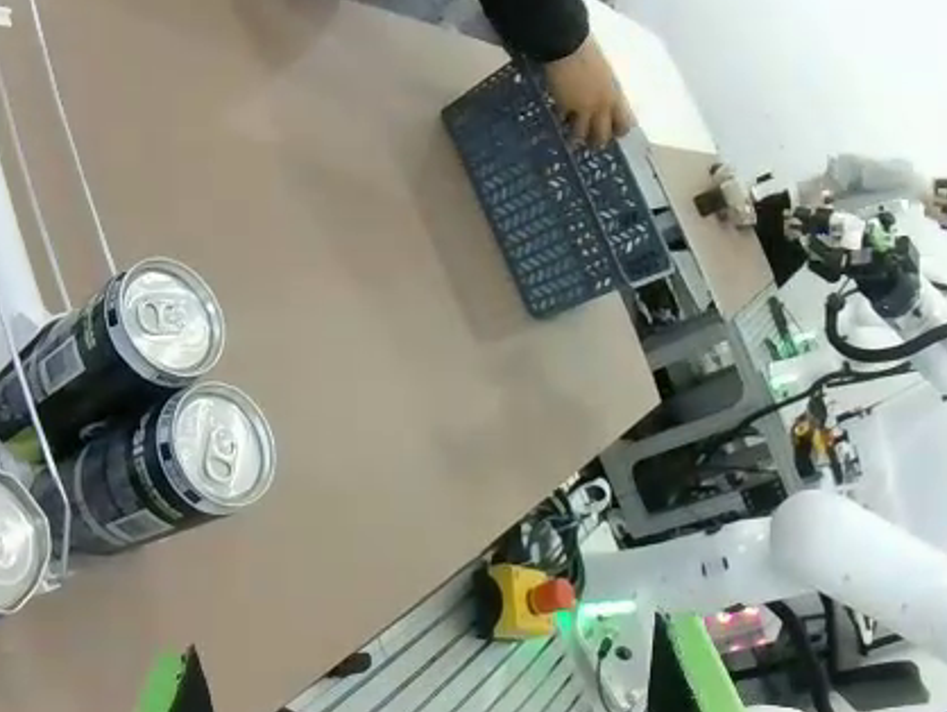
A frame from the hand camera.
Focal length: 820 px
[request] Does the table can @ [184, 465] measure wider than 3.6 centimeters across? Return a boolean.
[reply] True
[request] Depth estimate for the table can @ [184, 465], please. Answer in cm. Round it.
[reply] Looks like 32 centimeters.
